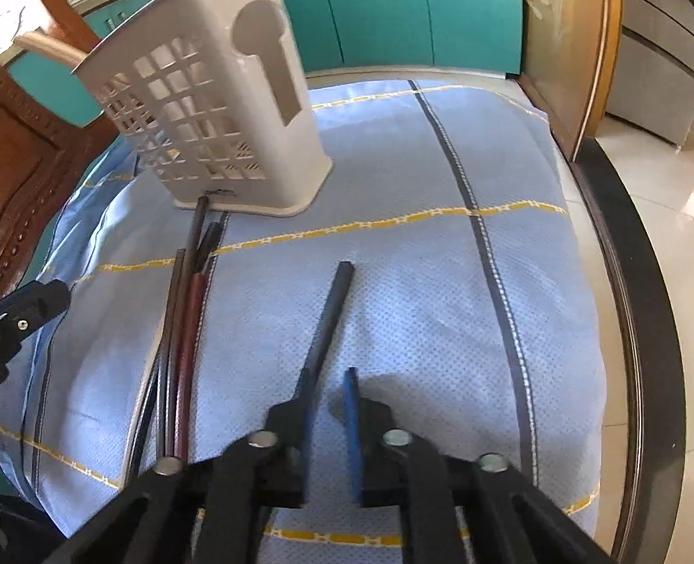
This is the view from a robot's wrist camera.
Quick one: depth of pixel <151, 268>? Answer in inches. 7.7 inches.
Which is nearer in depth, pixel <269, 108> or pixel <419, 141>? Pixel <269, 108>.
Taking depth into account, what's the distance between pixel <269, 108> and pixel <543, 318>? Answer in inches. 6.6 inches.
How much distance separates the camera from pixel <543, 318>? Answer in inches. 4.9 inches.
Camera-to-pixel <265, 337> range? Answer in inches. 5.9 inches.
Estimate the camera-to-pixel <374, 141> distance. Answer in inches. 8.6 inches.
